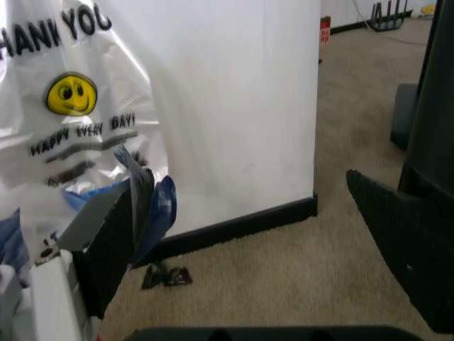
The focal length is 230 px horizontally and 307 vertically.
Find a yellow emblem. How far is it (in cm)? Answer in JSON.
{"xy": [72, 96], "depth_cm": 42.7}
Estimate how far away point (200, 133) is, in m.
0.507
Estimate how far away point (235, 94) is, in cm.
48.9
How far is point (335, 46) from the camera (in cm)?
205.9
